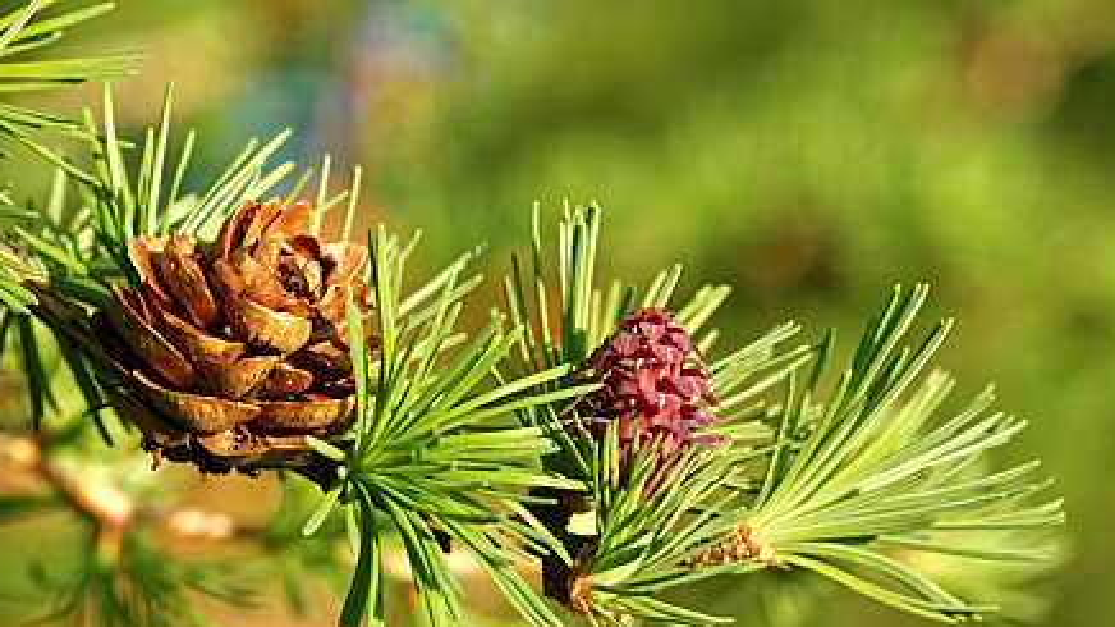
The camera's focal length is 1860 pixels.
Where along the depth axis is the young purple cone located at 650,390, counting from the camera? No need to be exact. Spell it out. Eighteen centimetres.
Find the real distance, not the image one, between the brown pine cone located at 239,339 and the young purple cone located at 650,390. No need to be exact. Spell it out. Four centimetres.
